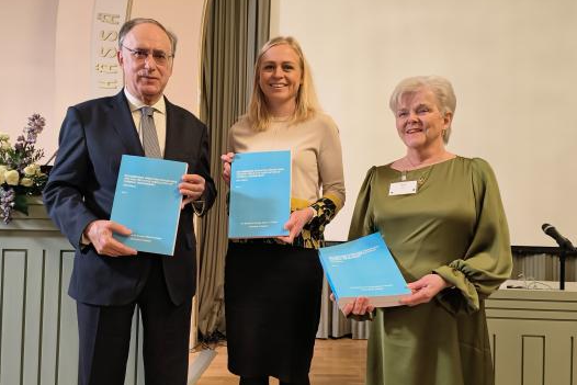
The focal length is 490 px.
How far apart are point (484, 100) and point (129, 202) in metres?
3.81

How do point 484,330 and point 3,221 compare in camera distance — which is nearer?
point 484,330

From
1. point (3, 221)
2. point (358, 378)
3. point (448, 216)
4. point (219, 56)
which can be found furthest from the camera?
point (219, 56)

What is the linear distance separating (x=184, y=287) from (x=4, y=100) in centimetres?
378

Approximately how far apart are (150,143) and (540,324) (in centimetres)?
160

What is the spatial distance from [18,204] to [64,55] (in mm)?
2400

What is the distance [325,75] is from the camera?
4.42 meters

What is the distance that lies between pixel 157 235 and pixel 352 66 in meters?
3.45

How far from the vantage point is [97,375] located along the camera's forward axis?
4.43ft

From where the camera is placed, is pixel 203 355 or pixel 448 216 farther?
pixel 203 355

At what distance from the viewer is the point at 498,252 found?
1.40m

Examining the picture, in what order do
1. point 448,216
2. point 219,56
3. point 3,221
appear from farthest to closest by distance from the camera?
point 219,56
point 3,221
point 448,216

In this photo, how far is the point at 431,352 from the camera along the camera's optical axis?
1.41m

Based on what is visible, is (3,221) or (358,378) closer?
(3,221)

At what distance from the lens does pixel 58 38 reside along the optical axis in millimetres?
3792

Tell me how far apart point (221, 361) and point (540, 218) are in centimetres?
293

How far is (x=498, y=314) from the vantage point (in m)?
1.94

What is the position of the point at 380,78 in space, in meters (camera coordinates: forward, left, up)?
(4.39, -0.81, 1.01)

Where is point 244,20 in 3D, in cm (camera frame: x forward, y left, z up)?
(443, 40, 154)

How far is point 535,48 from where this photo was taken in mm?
4343

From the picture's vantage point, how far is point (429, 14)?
438 centimetres

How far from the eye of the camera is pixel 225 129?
4.34 meters

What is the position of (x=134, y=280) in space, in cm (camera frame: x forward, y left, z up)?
(134, 42, -24)
